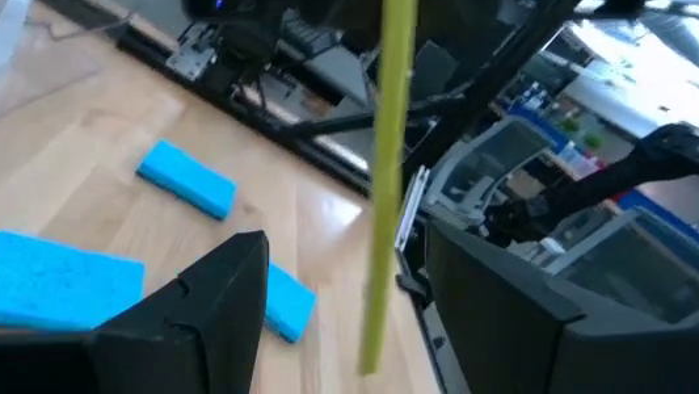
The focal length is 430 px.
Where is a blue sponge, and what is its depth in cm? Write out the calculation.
Pixel: (167, 168)
Edge pixels: (147, 155), (233, 203)
Size in pixels = √((233 − 147)² + (203 − 155)²) = 98 px
Actual size ≈ 10.5 cm
Depth = focal length × actual size / size in pixels = 430 × 10.5 / 98 = 46.1 cm
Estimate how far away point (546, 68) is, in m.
4.698
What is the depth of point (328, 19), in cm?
15.2
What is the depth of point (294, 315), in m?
0.387
